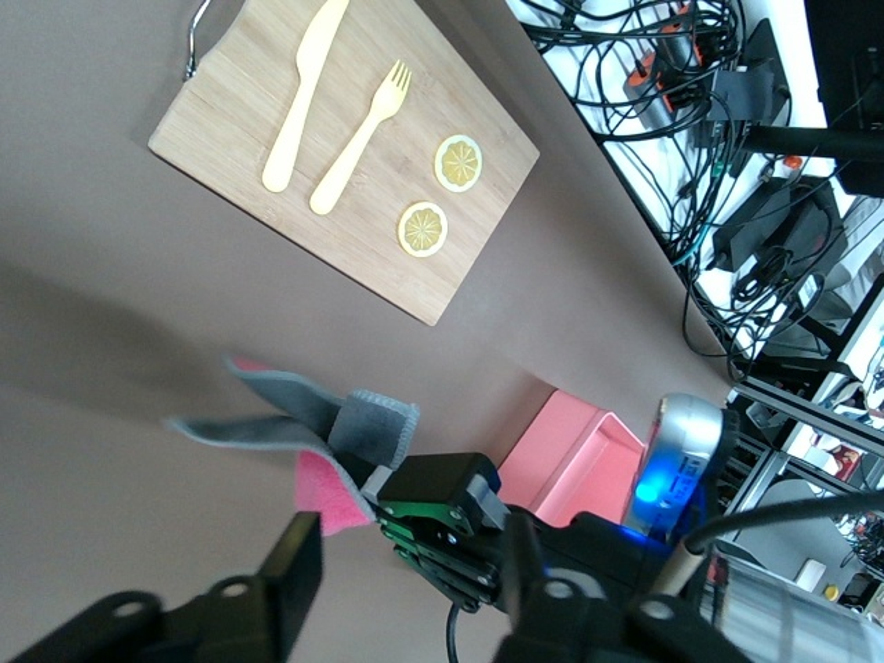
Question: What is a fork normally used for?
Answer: It is used for picking up and eating food.

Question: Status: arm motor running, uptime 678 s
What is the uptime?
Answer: The uptime is 678 s.

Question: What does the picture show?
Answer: A robot gripper holds a grey and pink cloth over a table with a pink container and a wooden board carrying a knife, a fork and two lemon slices, with tangled cables off to the side.

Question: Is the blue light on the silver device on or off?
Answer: On

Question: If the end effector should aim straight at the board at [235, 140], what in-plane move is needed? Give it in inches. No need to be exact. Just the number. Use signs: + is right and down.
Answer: -6, -8

